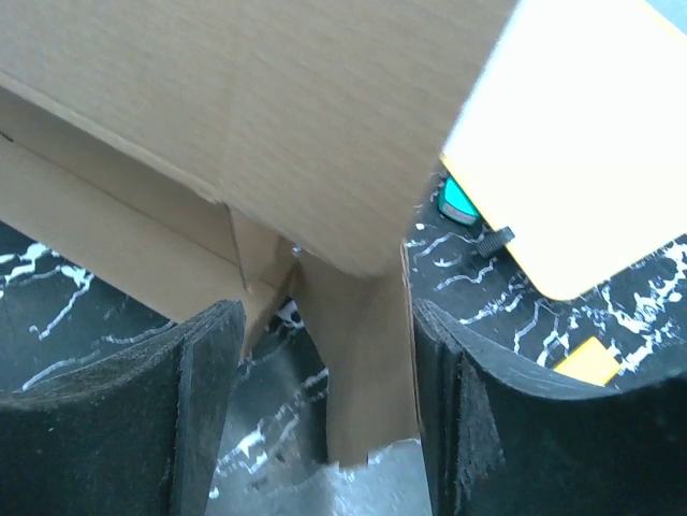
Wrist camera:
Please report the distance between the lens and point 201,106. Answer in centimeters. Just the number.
10.7
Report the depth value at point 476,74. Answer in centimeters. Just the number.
7.1
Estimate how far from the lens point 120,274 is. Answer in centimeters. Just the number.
29.6
